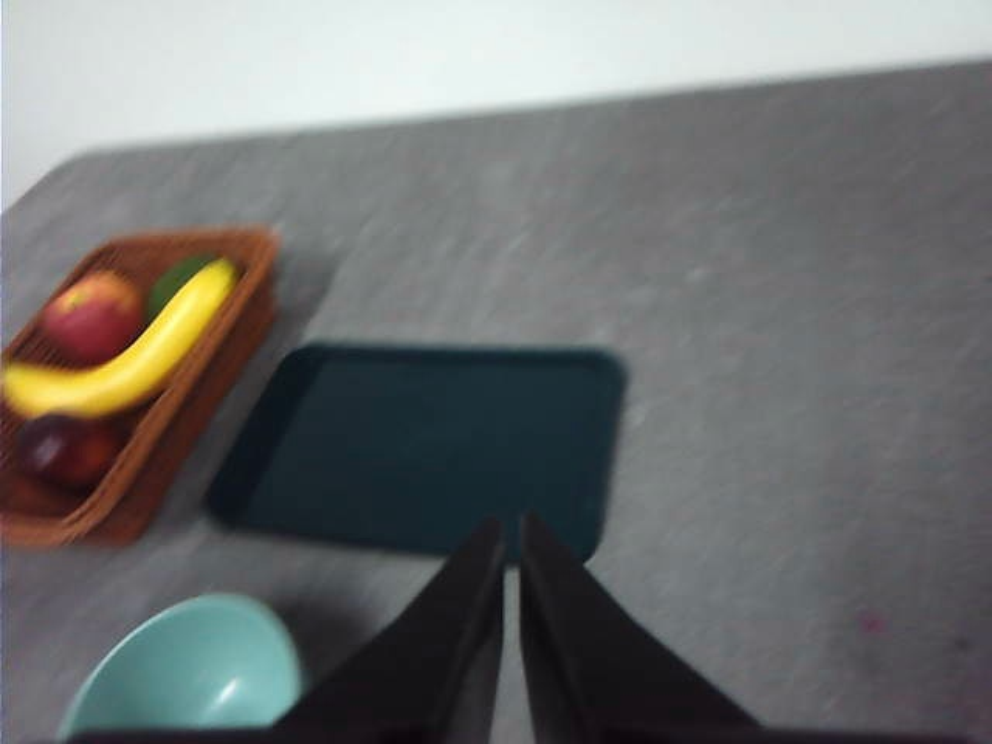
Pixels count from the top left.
left or right from the jaws to the tray @ (417, 444):
Left.
gripper approach distance the tray @ (417, 444):
30.9 centimetres.
